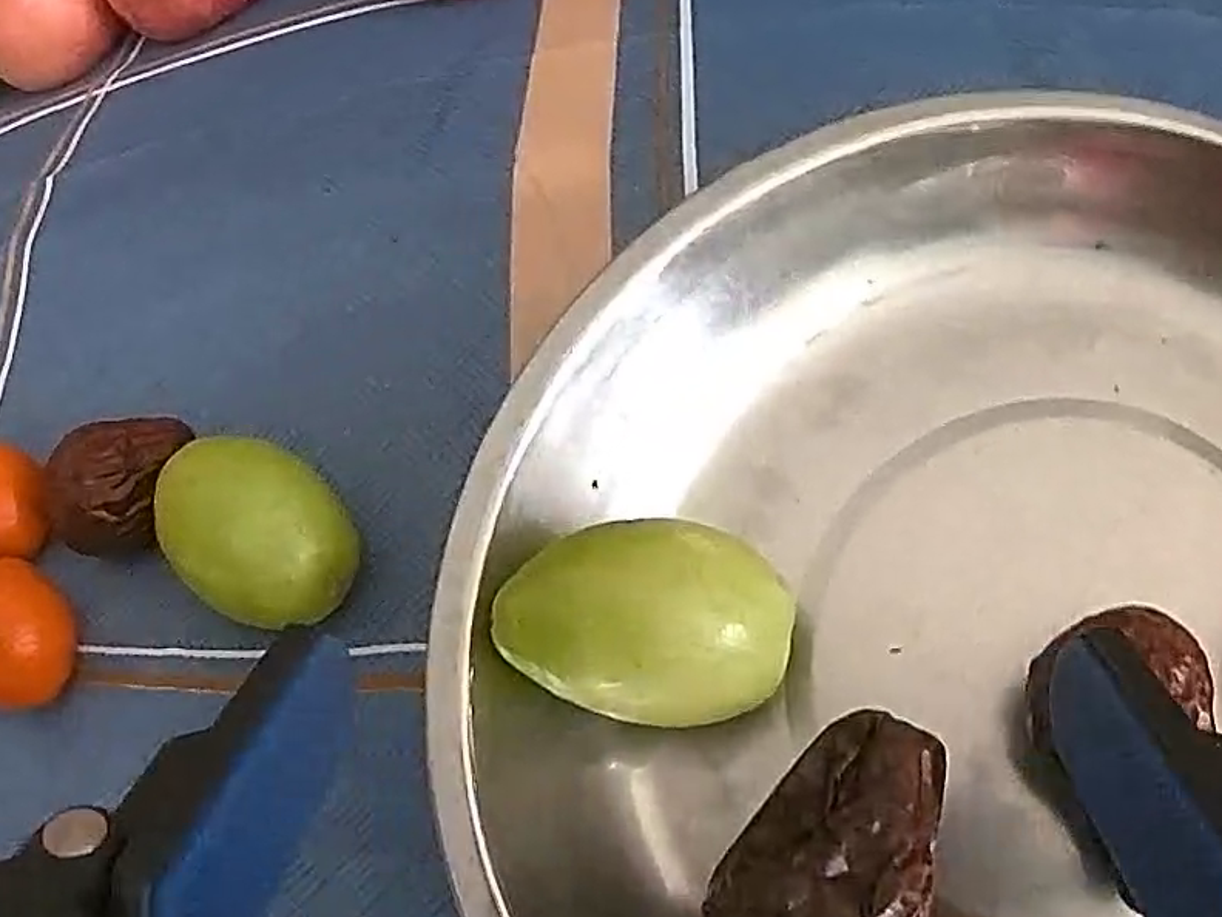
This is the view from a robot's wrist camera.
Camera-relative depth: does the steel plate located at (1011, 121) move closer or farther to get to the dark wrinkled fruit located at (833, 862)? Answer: Closer
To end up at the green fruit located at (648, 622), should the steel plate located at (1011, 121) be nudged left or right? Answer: Left
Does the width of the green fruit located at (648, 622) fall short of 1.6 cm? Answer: No
